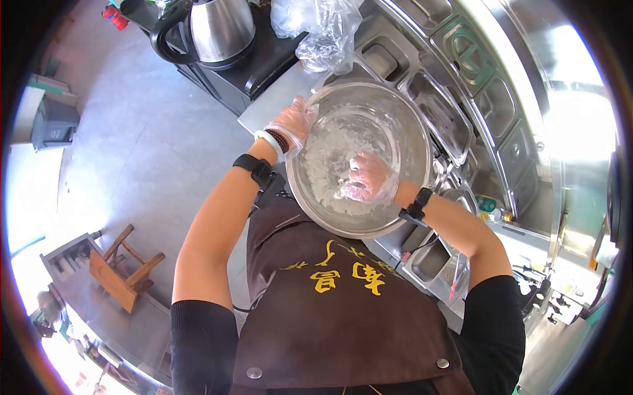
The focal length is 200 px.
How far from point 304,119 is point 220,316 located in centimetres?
32.2

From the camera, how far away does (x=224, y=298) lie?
212 mm

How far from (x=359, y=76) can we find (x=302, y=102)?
0.257m

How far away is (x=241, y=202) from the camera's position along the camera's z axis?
0.888 ft

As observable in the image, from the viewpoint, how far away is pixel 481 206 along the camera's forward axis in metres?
0.540

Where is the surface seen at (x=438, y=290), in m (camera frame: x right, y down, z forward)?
(0.492, 0.369, 0.634)

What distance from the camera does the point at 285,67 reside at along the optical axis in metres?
0.416

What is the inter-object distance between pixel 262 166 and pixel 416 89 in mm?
541

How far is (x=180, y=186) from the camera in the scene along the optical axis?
1121 millimetres

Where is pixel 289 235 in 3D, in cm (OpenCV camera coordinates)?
(-5.4, 7.8, 41.8)

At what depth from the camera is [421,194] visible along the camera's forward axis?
12.88 inches

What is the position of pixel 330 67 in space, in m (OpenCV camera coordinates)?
(0.031, -0.257, 0.339)

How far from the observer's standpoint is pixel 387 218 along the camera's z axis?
467 mm

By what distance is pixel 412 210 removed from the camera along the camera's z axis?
0.346 m

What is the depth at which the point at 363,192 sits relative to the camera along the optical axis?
1.275 ft

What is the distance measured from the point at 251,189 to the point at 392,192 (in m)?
0.249

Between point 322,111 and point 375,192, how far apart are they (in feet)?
0.737

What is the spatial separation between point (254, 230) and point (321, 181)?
223 mm
